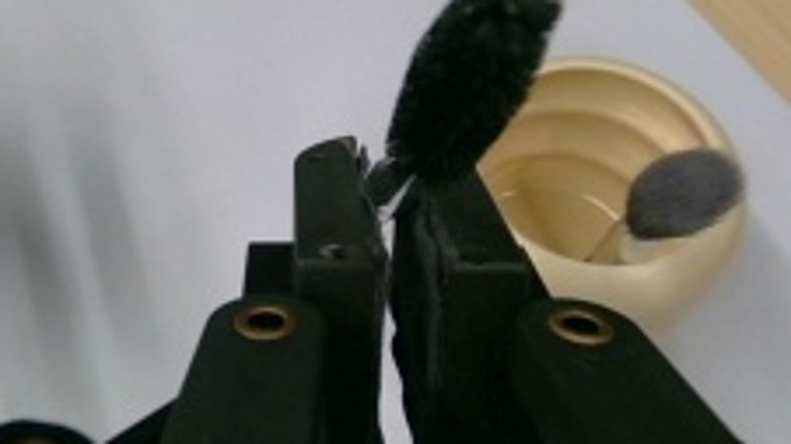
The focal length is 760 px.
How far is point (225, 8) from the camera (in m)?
0.445
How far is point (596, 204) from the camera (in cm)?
33.0
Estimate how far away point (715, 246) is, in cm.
23.9
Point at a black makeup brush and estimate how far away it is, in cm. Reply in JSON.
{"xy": [684, 194], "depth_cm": 18.8}
